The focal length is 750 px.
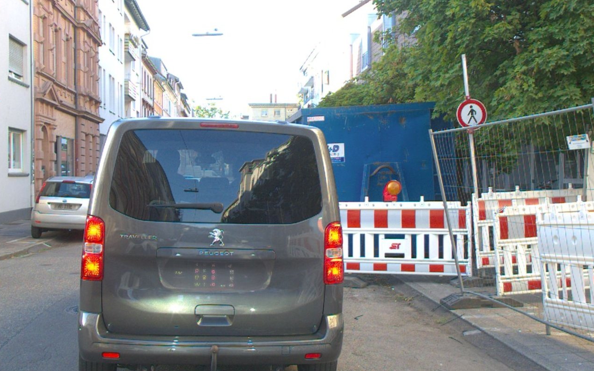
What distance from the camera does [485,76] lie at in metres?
12.4

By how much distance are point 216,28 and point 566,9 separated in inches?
959

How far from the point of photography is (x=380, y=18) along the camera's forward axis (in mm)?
12748

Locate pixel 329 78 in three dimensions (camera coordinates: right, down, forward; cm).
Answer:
(307, -974, 7138)

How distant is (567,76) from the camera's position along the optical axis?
10077mm

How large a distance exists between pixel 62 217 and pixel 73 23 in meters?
17.0

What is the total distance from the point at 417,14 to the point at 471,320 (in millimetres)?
5768

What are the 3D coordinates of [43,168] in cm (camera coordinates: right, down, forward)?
(-956, -61, 2809)

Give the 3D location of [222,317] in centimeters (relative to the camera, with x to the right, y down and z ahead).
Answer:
(-50, 83, 498)

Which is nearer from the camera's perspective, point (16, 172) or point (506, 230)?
point (506, 230)

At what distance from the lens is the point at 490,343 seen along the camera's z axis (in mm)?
7076

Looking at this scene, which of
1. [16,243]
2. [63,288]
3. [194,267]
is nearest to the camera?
[194,267]

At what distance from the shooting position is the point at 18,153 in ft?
83.3

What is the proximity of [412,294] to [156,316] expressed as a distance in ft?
19.4

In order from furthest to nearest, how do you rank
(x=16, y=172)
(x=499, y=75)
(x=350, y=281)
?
1. (x=16, y=172)
2. (x=499, y=75)
3. (x=350, y=281)

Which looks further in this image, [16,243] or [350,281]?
[16,243]

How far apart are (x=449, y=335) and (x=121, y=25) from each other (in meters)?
43.8

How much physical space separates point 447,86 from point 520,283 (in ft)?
15.6

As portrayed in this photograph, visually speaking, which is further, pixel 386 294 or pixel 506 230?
pixel 386 294

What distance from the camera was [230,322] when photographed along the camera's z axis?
490 cm

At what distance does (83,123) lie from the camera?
33.5m

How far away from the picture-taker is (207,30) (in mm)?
32574

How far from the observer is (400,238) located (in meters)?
12.4
